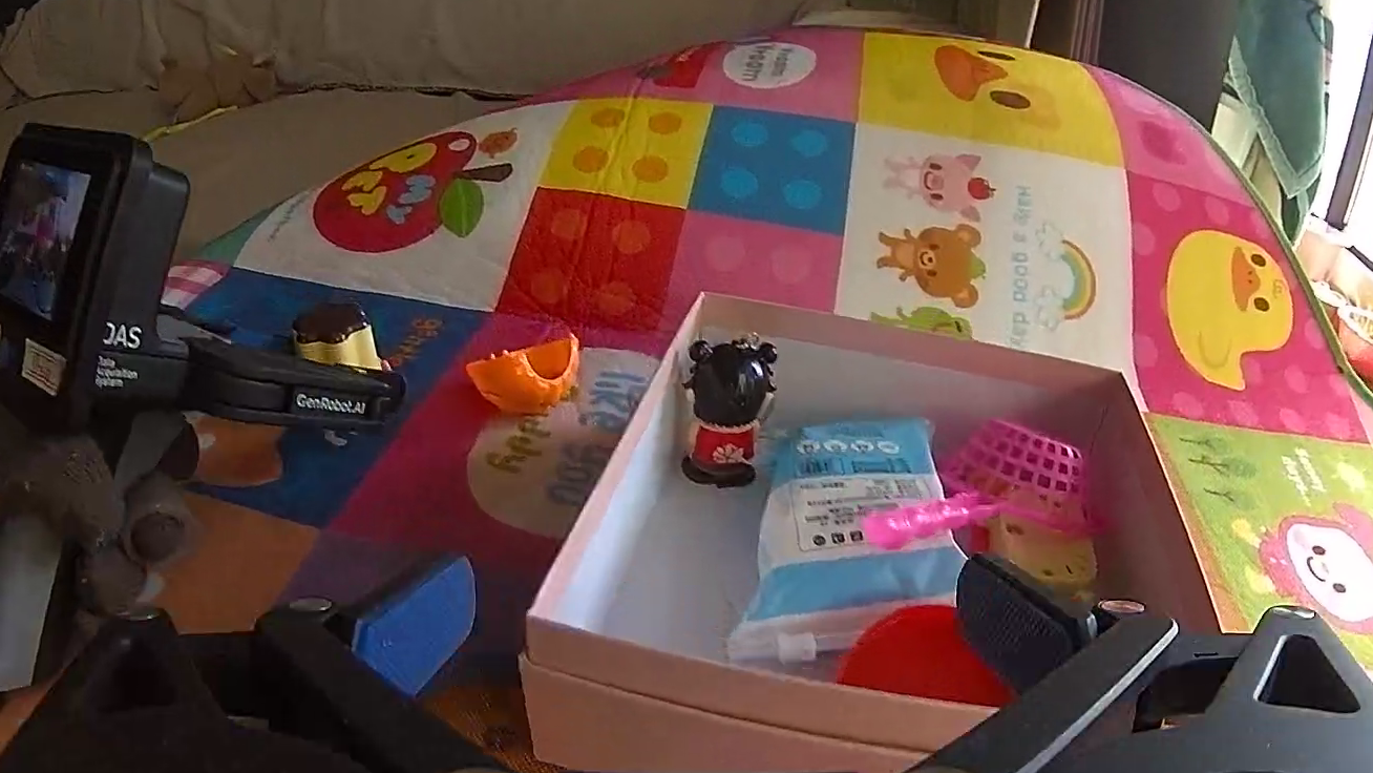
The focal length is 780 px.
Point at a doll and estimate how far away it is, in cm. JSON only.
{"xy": [733, 383], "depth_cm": 30.9}
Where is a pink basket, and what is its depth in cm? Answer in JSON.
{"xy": [1036, 474], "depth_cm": 28.4}
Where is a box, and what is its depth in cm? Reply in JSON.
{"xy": [628, 677], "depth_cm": 18.6}
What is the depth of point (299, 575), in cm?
26.5
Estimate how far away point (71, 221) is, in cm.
15.7
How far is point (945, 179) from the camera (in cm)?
49.8
